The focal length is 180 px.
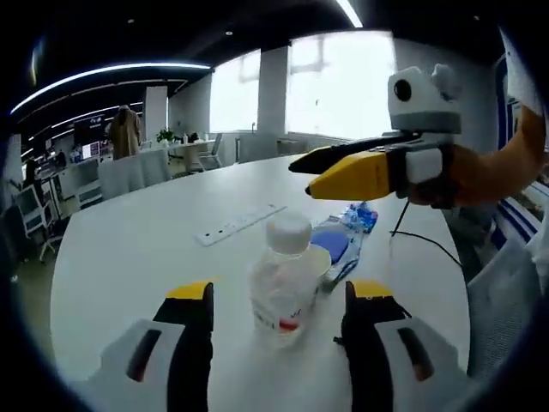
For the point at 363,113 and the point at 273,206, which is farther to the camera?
the point at 363,113

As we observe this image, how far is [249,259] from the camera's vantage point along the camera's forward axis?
0.339 metres

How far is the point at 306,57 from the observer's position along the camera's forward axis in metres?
2.191

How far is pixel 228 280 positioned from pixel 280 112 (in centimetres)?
307.0

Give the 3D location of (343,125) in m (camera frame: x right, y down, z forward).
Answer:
(0.920, -1.128, 2.308)

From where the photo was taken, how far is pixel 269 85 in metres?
2.743

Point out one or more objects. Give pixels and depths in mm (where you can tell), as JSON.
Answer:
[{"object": "white table", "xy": [129, 266]}, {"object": "cup", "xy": [319, 257], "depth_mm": 241}, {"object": "white power strip", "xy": [240, 225], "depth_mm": 456}, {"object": "blue packet", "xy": [345, 237], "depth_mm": 396}, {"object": "black cable", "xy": [421, 236]}, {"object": "clear plastic bottle", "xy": [280, 287]}]

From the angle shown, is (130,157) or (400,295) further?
(130,157)

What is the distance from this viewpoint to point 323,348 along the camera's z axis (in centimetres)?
17.4

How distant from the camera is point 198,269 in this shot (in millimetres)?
297

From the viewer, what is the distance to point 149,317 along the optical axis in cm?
18.0

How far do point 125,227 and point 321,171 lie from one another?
1.786 ft

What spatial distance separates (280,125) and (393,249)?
9.623 feet

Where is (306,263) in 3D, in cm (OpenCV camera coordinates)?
(2.2, 4.8, 13.9)

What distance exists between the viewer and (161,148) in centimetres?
264.3

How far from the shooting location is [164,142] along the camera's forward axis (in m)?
2.604

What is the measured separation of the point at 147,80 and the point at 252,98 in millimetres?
3386

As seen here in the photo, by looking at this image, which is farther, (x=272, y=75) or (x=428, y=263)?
(x=272, y=75)
